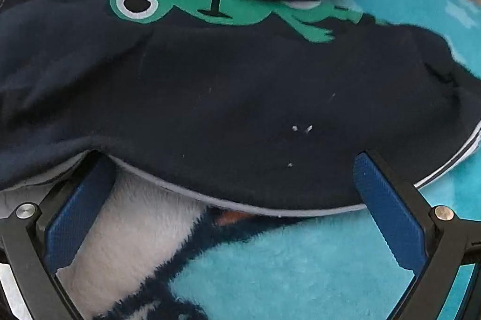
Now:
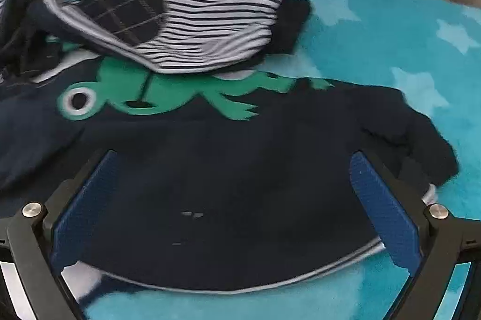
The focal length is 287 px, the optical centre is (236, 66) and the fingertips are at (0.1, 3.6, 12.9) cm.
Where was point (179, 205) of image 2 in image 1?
[269, 116]
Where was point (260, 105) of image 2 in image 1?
[334, 31]
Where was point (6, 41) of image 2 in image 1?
out of view
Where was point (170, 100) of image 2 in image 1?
[245, 15]
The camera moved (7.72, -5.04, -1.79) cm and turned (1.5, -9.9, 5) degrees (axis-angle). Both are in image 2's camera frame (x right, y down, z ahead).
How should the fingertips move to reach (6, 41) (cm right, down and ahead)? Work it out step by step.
In image 1: out of view, so can't triangulate
Estimated depth ≈ 20.4 cm
Right of the camera ≈ -21.4 cm
Down from the camera ≈ -2.3 cm
Offset = (right, down, depth) - fingertips = (-21.4, -2.3, 20.4) - (0.1, 3.6, 12.9) = (-21.5, -5.9, 7.5) cm
Is that point where the fingertips would close? no
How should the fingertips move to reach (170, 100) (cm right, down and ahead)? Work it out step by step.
In image 1: (245, 15)
Lens distortion: small
With the camera's turn undone = (245, 15) rotated by (-1.5, 9.9, -5) degrees = (291, 19)
Shift in x = 291 - 170 = 121 px
Pixels from centre = 291 - 236 = 55 px
Depth = (focal length × move right - pixels from centre × move ahead) / shift = (287 × 7.72 - 55 × (-1.79)) / 121 = (2215.64 - (-98.45)) / 121 = 2314.09 / 121 = 19.1 cm
Right of the camera ≈ -4.5 cm
Down from the camera ≈ 2.4 cm
Offset = (right, down, depth) - fingertips = (-4.5, 2.4, 19.1) - (0.1, 3.6, 12.9) = (-4.6, -1.2, 6.2) cm
Is that point where the fingertips would close? no
